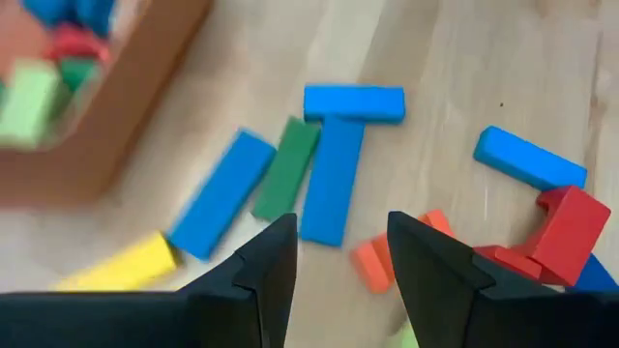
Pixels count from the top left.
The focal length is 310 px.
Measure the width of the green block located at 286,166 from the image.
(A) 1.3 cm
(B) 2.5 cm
(B) 2.5 cm

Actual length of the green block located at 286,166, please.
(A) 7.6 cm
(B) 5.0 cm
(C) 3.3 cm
(A) 7.6 cm

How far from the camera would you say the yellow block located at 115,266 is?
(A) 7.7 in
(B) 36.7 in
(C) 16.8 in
(A) 7.7 in

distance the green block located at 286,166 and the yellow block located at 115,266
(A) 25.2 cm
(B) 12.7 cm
(B) 12.7 cm

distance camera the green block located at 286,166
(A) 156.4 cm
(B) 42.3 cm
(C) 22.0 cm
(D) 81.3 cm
(C) 22.0 cm

